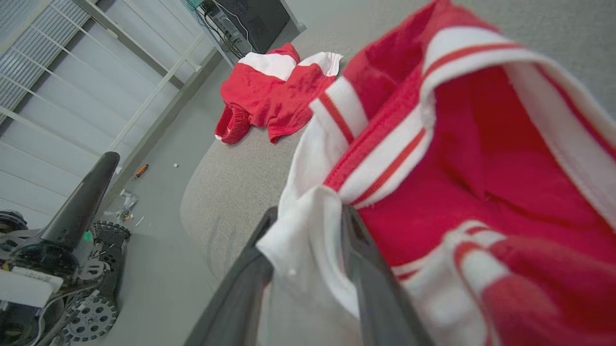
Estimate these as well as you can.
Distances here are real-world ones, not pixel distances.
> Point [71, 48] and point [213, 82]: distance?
Around 0.92 m.
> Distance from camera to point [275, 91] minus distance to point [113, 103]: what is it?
Around -1.44 m.
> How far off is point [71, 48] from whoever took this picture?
Around 1.47 m.
